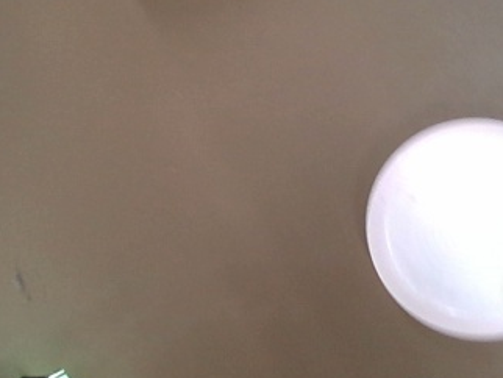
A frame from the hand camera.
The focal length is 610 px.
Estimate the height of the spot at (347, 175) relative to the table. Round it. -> 0 cm
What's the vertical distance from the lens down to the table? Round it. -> 56 cm
